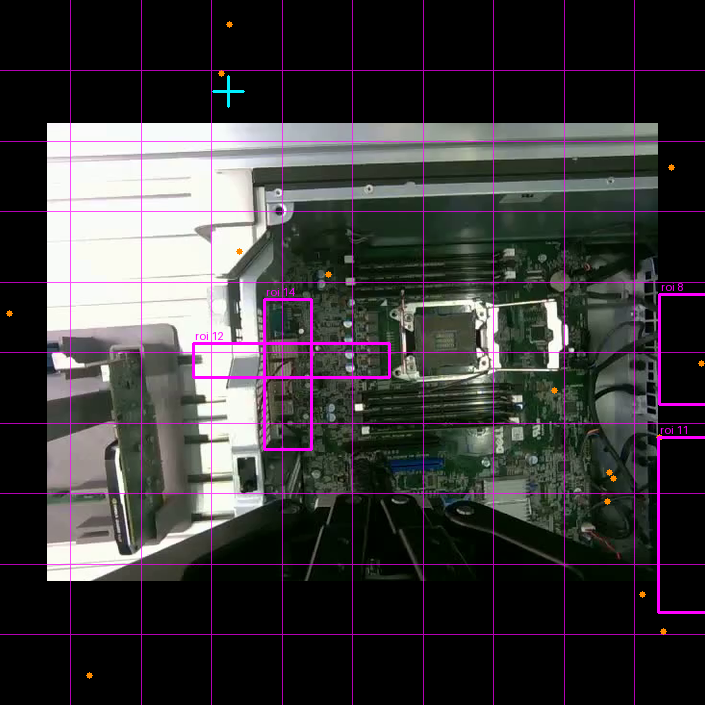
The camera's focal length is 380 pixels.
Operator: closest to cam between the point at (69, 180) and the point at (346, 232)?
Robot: The point at (346, 232).
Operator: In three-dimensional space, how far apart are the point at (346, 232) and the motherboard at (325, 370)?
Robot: 12.8 centimetres.
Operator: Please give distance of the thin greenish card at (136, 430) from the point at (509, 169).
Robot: 33.3 centimetres.
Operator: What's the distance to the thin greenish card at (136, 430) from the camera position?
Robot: 31.5 centimetres.
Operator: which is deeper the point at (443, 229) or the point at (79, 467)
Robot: The point at (79, 467).
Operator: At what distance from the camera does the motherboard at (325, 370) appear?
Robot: 35.8 centimetres.
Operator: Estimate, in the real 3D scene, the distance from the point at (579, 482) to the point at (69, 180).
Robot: 58.0 centimetres.
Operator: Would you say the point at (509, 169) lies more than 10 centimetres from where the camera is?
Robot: Yep.
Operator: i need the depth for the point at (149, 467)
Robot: 32.9 centimetres.
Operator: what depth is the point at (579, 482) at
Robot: 37.0 centimetres.
